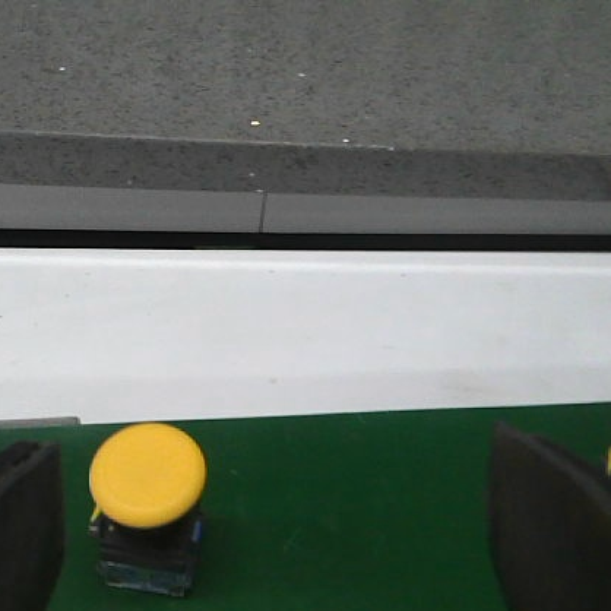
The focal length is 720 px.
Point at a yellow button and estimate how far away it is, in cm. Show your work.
Pixel: (149, 467)
Edge pixels: (89, 476), (205, 476)
Span in pixels = 205 - 89 = 116 px
Actual span ≈ 3.7 cm
Distance from the camera = focal length × actual span / span in pixels = 720 × 3.7 / 116 = 23.0 cm
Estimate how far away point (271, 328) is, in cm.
47.3
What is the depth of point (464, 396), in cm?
45.0
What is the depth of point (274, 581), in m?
0.294
